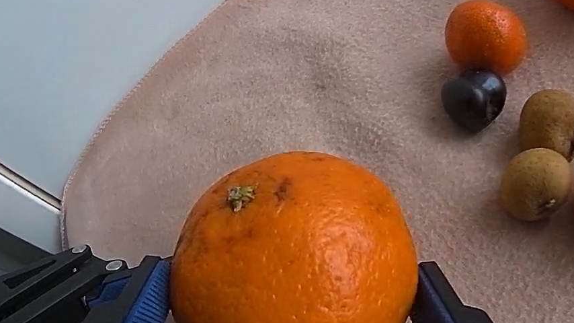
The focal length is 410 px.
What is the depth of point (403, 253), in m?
0.098
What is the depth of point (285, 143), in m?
0.197
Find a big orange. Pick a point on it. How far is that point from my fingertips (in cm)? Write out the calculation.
Where the fingertips would meet: at (289, 271), depth ~ 12.9 cm
Big orange: at (296, 260), depth ~ 8.7 cm
Forward = object depth - fingertip depth = 8.7 - 12.9 = -4.2 cm
Right of the fingertips ~ 0.1 cm
Down from the fingertips ~ -1.4 cm
Straight-line distance = sqrt(forward**2 + right**2 + down**2) = sqrt((-4.2)**2 + 0.1**2 + (-1.4)**2) = 4.4 cm
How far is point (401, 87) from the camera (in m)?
0.187
